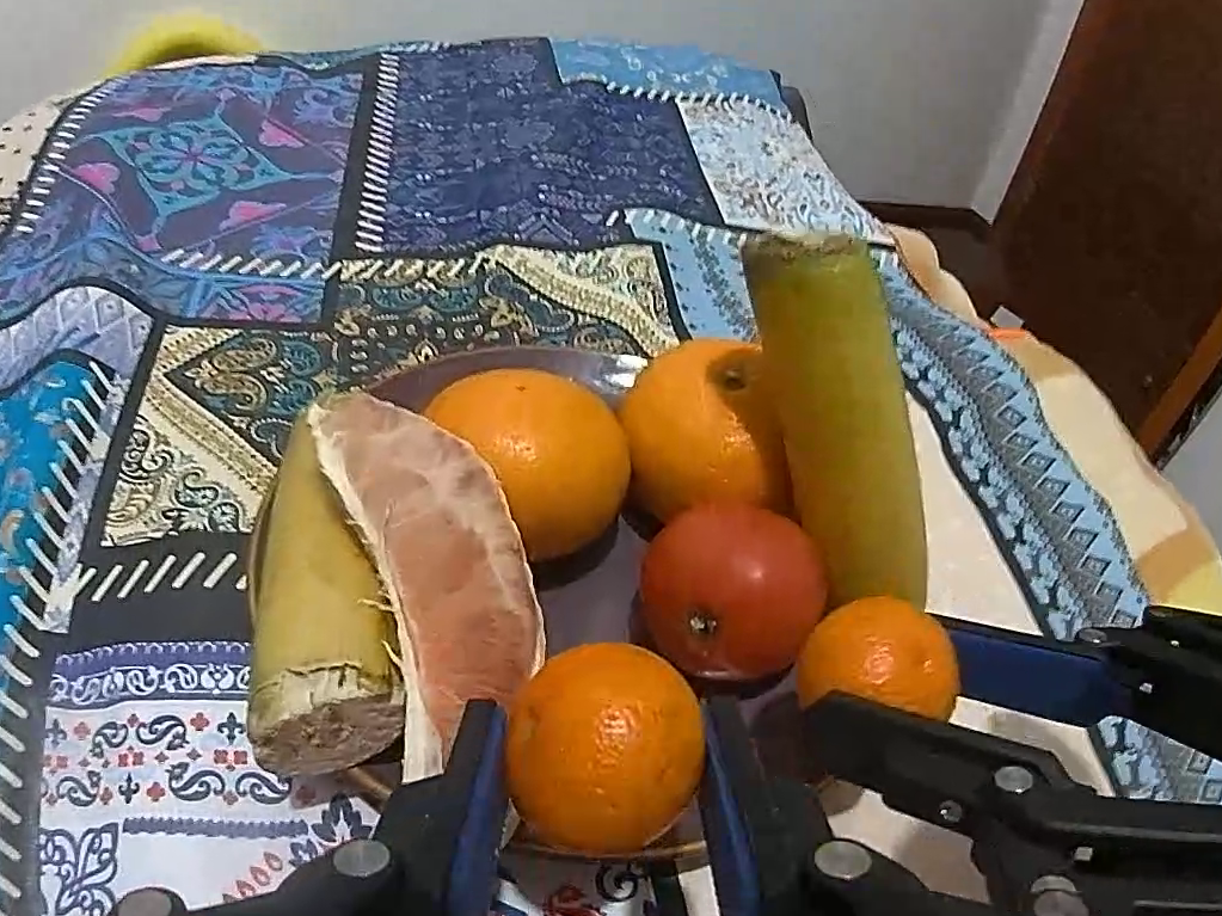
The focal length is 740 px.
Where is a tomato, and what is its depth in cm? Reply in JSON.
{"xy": [730, 586], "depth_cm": 17.7}
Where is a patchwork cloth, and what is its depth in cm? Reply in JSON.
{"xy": [6, 505], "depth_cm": 17.8}
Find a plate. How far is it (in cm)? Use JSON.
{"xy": [591, 600], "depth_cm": 21.6}
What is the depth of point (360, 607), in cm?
14.5
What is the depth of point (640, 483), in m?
0.220
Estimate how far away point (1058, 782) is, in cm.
9.7
